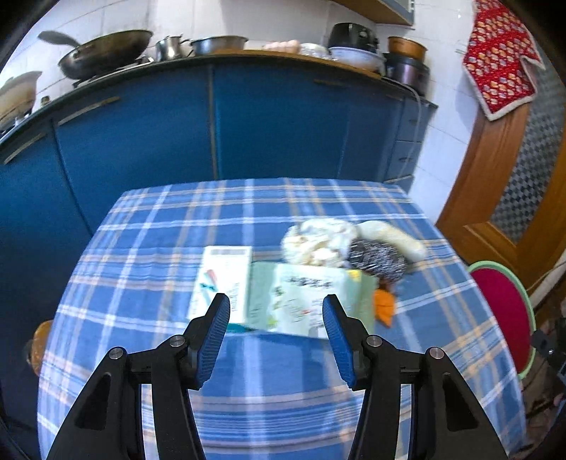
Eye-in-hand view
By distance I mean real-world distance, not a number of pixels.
Report the point-to-point distance between the point at (192,131) and the point at (104,206). Answer: 283 mm
How far away from the viewer does the point at (401,162) sit? Answer: 1017 mm
In terms of depth, which comes first from the camera: the point at (444,234) or the point at (104,206)? Answer: the point at (104,206)
Please give distance of the point at (370,64) from the point at (401,162). Answer: 630 mm
